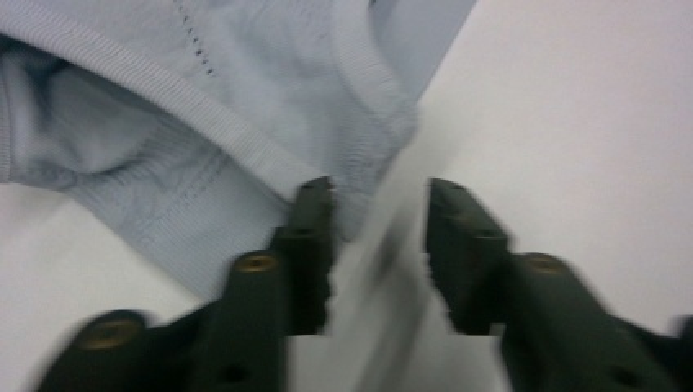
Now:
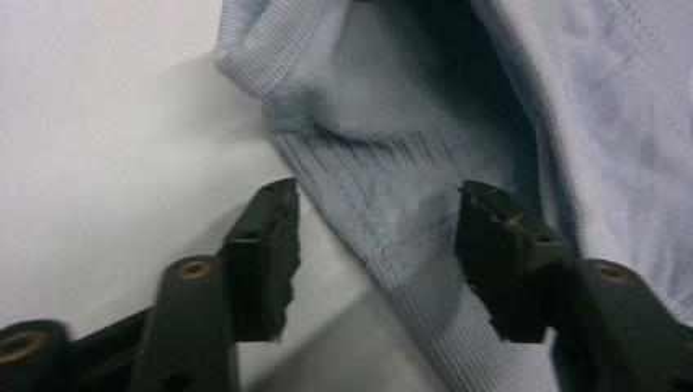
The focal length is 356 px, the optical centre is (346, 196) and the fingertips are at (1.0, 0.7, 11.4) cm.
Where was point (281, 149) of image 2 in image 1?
[80, 199]
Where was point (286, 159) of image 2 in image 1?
[87, 204]
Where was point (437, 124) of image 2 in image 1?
[159, 127]
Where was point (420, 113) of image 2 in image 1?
[143, 126]
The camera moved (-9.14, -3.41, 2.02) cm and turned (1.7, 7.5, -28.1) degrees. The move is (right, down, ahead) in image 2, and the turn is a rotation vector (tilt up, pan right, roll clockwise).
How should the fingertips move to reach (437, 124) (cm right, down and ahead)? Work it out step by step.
Same point in image 1: (159, 127)
Lens distortion: small
Corrected for the turn = (159, 127) rotated by (-1.7, -7.5, 28.1) degrees = (156, 36)
Parallax in x = 156 - 437 = -281 px
Pixels from centre = 156 - 346 = -190 px
Depth = (focal length * move right - pixels from centre * move ahead) / parallax = (356 * (-9.14) - (-190) * 2.02) / (-281) = (-3253.84 - (-383.8)) / (-281) = -2870.04 / (-281) = 10.2 cm
Right of the camera = (x - centre x) * depth / focal length = (437 - 346) * 10.2 / 356 = 2.6 cm
Down from the camera = (y - centre y) * depth / focal length = (124 - 196) * 10.2 / 356 = -2.1 cm
From the fingertips = (right, down, depth) - fingertips = (2.6, -2.1, 10.2) - (1.0, 0.7, 11.4) = (1.6, -2.8, -1.2) cm
Between the fingers? no
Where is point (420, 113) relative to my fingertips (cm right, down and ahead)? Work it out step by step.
Same point in image 1: (143, 126)
Lens distortion: small
Corrected for the turn = (143, 126) rotated by (-1.7, -7.5, 28.1) degrees = (141, 27)
Parallax in x = 141 - 420 = -279 px
Pixels from centre = 141 - 346 = -205 px
Depth = (focal length * move right - pixels from centre * move ahead) / parallax = (356 * (-9.14) - (-205) * 2.02) / (-279) = (-3253.84 - (-414.1)) / (-279) = -2839.74 / (-279) = 10.2 cm
Right of the camera = (x - centre x) * depth / focal length = (420 - 346) * 10.2 / 356 = 2.1 cm
Down from the camera = (y - centre y) * depth / focal length = (113 - 196) * 10.2 / 356 = -2.4 cm
From the fingertips = (right, down, depth) - fingertips = (2.1, -2.4, 10.2) - (1.0, 0.7, 11.4) = (1.1, -3.1, -1.2) cm
Between the fingers? no
